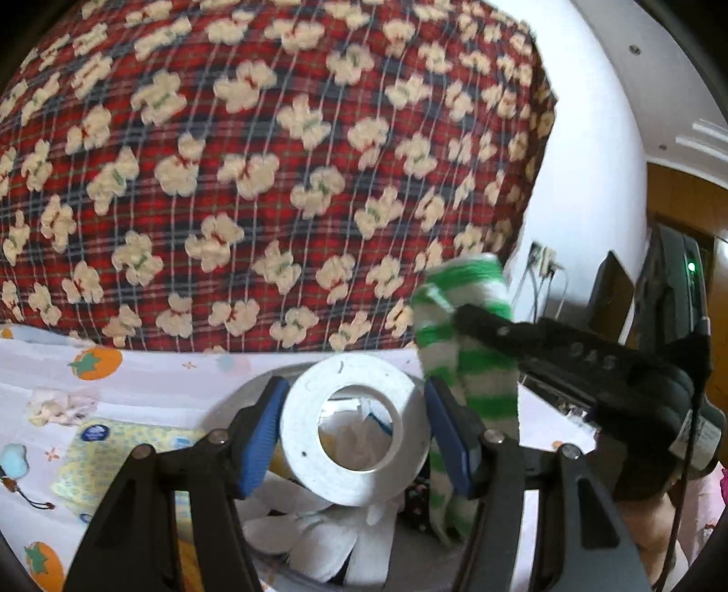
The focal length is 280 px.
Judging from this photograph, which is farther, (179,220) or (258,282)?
(258,282)

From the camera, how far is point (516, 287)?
0.681 metres

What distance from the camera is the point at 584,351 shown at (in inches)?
2.88

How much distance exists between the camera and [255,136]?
0.281 m

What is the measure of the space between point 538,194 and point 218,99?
76.6 centimetres

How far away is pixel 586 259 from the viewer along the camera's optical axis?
829 millimetres

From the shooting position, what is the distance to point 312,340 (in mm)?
466

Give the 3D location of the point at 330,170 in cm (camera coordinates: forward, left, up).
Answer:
(33.3, 3.4, 18.7)

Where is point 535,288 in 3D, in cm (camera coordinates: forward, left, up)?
(72.1, -54.6, 7.2)

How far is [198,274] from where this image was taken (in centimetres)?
32.1

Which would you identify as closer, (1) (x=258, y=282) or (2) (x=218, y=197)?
(2) (x=218, y=197)

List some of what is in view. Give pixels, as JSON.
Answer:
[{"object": "tape roll", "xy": [355, 428]}]

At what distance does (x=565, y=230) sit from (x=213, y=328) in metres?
1.013

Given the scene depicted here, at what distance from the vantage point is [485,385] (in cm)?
14.9

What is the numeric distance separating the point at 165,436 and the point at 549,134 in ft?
2.546

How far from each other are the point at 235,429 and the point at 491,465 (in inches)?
3.08

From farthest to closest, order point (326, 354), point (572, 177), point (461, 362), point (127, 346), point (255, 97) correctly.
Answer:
point (572, 177)
point (326, 354)
point (127, 346)
point (255, 97)
point (461, 362)

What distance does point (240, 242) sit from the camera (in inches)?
12.84
